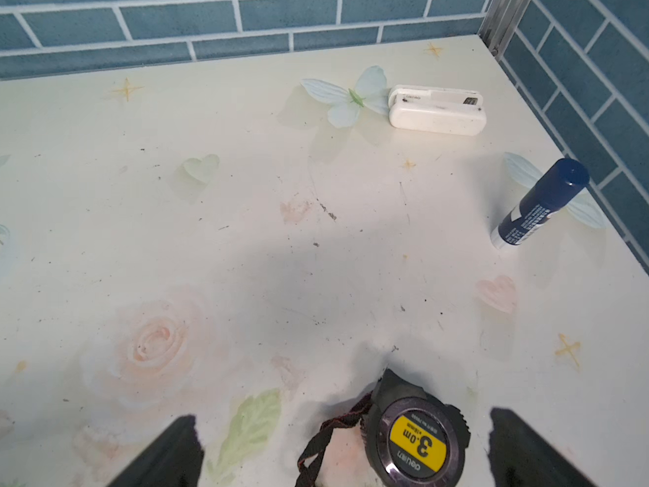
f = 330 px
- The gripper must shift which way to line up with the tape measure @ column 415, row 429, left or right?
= right
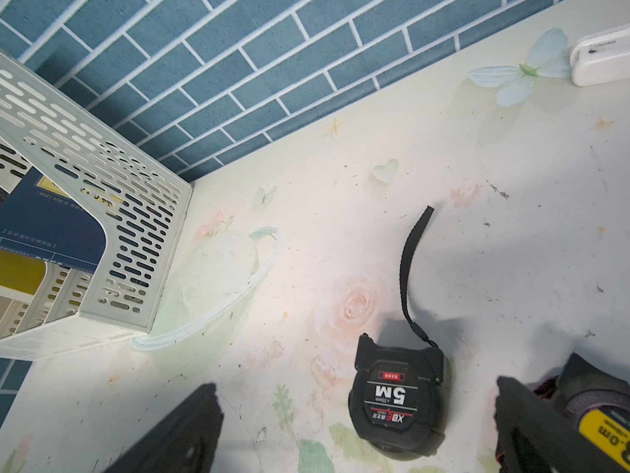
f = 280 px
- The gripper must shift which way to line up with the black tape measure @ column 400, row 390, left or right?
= right
